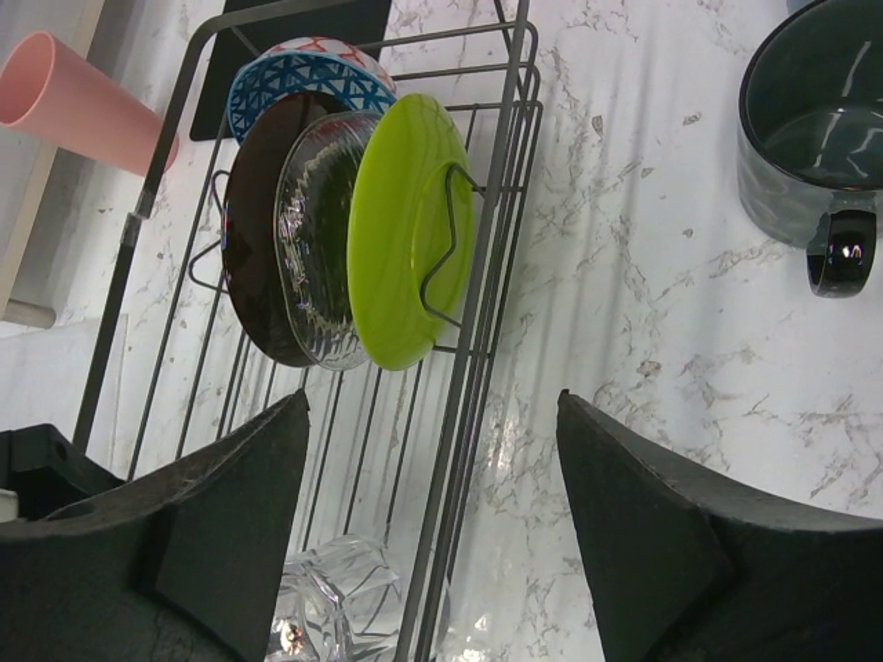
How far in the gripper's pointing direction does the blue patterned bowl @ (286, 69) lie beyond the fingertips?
9.2 inches.
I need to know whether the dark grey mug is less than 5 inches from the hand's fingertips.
No.
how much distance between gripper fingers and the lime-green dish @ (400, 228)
5.0 inches.
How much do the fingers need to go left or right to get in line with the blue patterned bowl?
3.3 inches left.
